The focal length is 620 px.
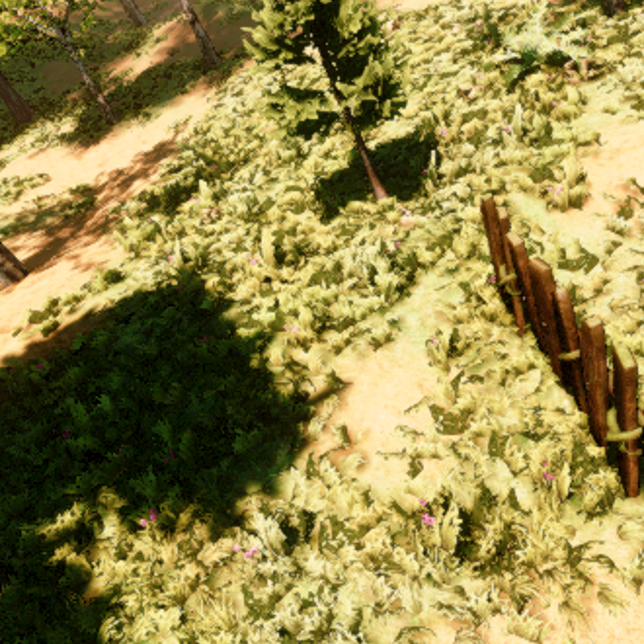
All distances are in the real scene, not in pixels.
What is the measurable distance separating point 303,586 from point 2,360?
5.17 m

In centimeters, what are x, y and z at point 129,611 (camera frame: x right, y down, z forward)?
(-140, 210, 471)

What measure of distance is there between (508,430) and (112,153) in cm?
1379

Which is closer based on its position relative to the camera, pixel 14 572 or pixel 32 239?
pixel 14 572

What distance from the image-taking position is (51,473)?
5.78 metres

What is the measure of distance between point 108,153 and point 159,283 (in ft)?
31.1

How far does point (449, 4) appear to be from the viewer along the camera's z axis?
1364cm

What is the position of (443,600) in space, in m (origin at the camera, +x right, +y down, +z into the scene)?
(0.84, 1.90, 4.35)

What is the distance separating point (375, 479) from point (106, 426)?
103 inches

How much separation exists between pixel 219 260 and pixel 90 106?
14514mm

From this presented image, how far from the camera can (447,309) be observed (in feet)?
20.5

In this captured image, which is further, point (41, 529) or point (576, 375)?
point (41, 529)

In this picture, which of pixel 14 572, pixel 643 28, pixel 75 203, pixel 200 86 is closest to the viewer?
pixel 14 572

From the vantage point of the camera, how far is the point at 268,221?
866 cm

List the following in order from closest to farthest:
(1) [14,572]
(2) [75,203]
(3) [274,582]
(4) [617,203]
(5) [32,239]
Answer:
(3) [274,582], (1) [14,572], (4) [617,203], (5) [32,239], (2) [75,203]

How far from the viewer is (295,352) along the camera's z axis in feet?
20.6

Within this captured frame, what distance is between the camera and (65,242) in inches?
472

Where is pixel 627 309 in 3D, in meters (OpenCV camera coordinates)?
(2.80, -0.13, 5.61)

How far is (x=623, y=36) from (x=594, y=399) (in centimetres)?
675

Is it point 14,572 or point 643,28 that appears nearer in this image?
point 14,572

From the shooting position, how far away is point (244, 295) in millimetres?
7098

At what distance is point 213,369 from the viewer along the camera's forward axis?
20.6 feet

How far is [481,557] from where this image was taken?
4.27m
